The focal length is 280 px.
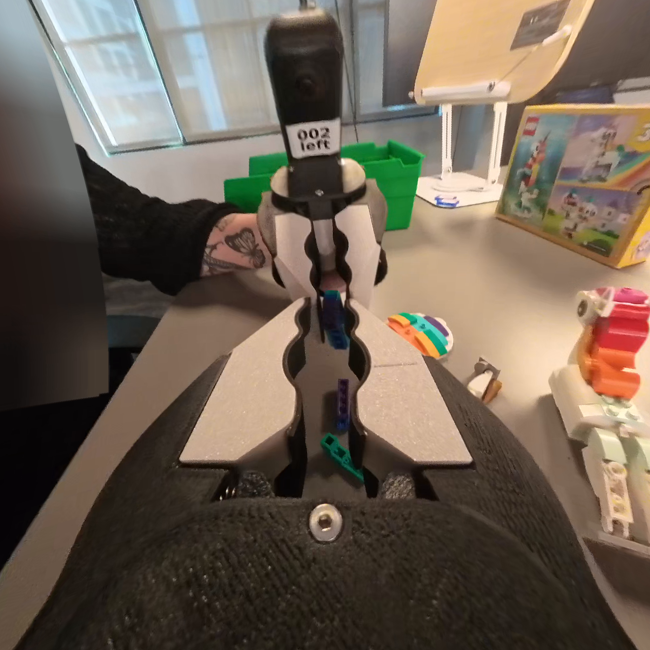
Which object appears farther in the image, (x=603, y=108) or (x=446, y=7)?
(x=446, y=7)

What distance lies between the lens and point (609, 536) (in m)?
0.12

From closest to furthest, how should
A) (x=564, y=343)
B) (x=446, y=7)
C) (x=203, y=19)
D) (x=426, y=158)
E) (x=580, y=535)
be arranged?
(x=580, y=535) → (x=564, y=343) → (x=446, y=7) → (x=203, y=19) → (x=426, y=158)

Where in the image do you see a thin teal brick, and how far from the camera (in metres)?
[339,455], 0.176 metres

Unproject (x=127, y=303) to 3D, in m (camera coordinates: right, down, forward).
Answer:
(-1.315, -0.136, 1.889)

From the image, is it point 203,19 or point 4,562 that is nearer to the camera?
point 4,562

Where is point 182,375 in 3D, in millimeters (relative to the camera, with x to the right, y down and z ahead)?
(-125, 44, 248)

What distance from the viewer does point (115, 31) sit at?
2.10 metres

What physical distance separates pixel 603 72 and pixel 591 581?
1.98 metres

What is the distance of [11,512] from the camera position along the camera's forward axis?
0.765 ft

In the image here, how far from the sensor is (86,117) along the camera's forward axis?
233.2cm

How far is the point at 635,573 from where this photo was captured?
12.2 centimetres

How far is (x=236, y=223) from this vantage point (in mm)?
352

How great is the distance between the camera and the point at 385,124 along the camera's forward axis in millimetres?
2480

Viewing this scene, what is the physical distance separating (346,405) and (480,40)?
2.060 feet

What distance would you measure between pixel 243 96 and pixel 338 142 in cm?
282.5

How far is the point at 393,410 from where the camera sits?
2.98 inches

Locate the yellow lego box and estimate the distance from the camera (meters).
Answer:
(582,179), 0.320 meters

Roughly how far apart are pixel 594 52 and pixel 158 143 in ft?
9.52

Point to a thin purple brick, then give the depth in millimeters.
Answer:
[343, 403], 200 millimeters
